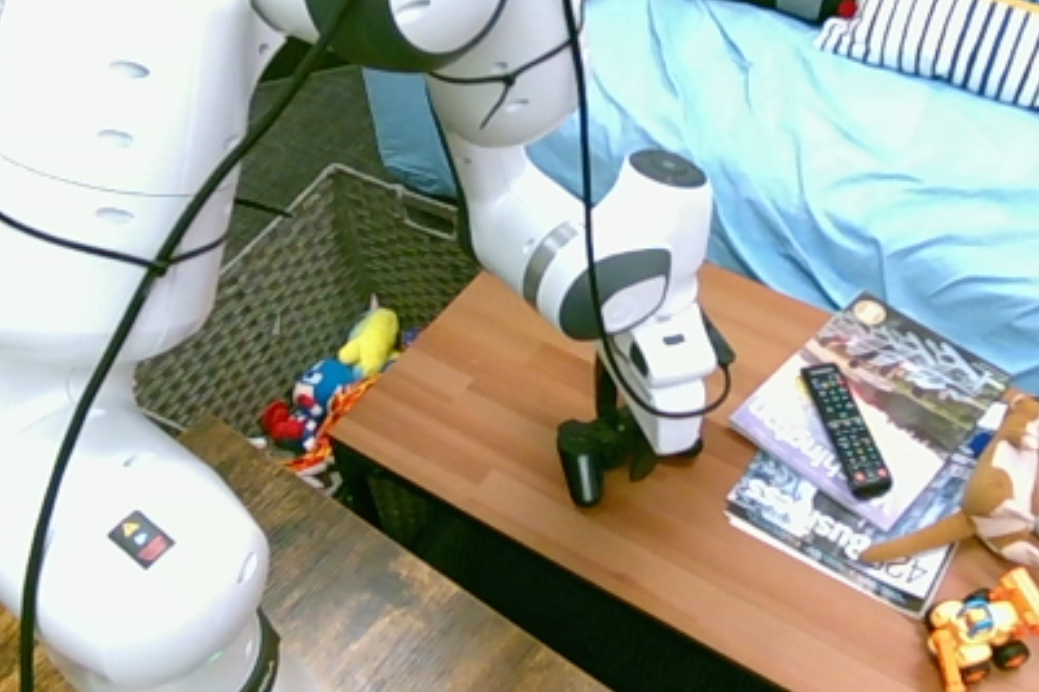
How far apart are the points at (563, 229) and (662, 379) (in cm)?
16.8
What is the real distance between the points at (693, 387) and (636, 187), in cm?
19.7
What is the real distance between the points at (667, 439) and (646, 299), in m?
0.165
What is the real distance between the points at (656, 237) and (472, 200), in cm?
15.4
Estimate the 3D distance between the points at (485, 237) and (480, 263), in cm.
3.3
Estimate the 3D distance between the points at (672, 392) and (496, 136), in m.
0.353
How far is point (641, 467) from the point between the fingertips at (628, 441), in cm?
5.4
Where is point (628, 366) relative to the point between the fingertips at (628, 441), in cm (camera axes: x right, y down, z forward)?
-0.2, -8.5, -9.1
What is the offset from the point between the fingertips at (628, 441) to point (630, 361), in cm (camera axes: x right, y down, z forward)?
0.0, -9.1, -10.0
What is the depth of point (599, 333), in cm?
85.9
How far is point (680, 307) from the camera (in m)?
0.946
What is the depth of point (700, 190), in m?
0.880
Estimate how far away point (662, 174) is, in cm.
87.1
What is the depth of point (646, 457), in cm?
105.3
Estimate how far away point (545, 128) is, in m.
0.667
